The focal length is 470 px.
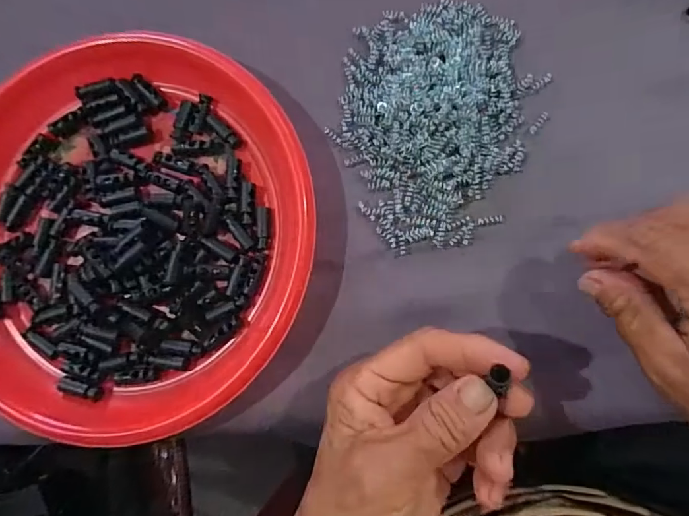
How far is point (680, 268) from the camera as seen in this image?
6.76 inches

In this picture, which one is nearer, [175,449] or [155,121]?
[155,121]

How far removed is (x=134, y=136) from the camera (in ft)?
0.96

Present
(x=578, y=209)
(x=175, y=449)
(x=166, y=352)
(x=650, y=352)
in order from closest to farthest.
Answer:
(x=650, y=352) < (x=578, y=209) < (x=166, y=352) < (x=175, y=449)

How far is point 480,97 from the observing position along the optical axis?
256mm

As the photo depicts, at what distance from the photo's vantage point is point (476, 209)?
0.848 ft

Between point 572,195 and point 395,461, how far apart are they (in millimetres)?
174

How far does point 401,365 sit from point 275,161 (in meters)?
0.14

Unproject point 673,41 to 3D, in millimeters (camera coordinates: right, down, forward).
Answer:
(184, -121, 243)

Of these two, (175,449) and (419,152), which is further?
(175,449)

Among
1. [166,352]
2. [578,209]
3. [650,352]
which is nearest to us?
[650,352]

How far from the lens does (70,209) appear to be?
0.973 feet

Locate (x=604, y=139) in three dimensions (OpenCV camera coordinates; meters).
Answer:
(0.147, -0.067, 0.249)

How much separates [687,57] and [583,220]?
10.8 cm

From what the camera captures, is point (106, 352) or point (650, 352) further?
point (106, 352)

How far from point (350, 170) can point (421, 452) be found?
0.16m

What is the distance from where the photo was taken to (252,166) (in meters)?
0.28

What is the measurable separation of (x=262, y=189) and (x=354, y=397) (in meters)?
0.14

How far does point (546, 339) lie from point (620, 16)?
0.19 metres

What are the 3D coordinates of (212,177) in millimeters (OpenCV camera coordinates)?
(-78, -48, 283)

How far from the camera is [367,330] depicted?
267 millimetres

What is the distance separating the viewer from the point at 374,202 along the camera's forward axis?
27.0 cm

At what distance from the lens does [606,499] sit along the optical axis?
0.925 feet
